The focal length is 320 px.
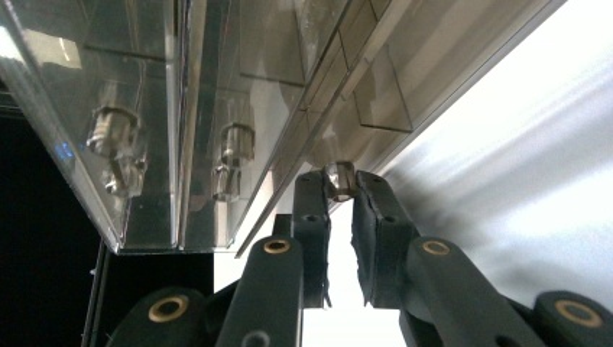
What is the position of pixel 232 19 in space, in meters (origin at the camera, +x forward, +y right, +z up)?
(0.064, -0.015, 0.032)

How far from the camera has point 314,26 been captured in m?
0.070

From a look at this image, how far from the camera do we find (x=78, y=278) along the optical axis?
104.4 centimetres

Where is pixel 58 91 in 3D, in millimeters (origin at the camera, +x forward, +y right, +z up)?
(75, -60, 20)

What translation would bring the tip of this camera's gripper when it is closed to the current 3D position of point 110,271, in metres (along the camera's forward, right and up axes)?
(0.961, -0.681, -0.329)

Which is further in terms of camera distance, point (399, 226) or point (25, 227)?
point (25, 227)

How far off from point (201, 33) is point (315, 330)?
0.152 meters

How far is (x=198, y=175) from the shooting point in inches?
4.59

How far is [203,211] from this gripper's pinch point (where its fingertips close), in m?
0.067

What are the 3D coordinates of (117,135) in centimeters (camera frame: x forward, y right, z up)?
(8.1, -4.9, 1.0)

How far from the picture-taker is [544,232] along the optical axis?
6.0 centimetres

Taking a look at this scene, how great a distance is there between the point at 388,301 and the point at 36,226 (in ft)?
4.545

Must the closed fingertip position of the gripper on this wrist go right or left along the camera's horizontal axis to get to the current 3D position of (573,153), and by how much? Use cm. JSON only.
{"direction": "right", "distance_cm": 3.9}

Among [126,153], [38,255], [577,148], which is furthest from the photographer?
[38,255]

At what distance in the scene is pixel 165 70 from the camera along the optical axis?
73 mm

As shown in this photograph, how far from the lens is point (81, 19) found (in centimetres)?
6.1

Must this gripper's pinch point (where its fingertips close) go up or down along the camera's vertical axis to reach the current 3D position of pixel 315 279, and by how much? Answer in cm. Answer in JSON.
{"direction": "down", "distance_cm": 1.9}

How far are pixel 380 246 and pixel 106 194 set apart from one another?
10.6 cm

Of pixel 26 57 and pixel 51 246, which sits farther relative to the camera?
pixel 51 246

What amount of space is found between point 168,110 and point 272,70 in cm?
3.1

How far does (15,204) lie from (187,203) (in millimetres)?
1339

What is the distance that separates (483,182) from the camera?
0.074 metres

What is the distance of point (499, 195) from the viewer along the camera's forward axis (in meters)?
0.070

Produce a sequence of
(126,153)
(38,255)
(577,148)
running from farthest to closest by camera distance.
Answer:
(38,255)
(126,153)
(577,148)

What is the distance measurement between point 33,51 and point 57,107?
0.017 m

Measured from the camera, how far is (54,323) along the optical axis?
96.2 cm

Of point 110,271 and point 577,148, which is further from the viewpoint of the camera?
point 110,271
